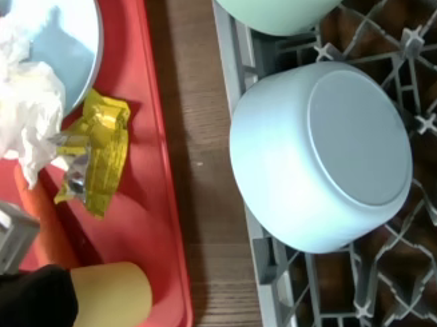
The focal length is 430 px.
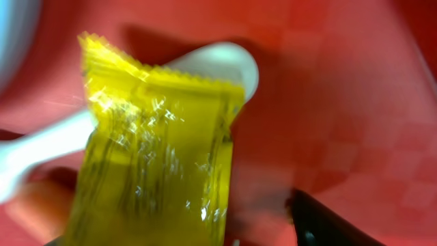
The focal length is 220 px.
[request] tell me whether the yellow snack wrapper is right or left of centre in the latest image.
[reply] Left.
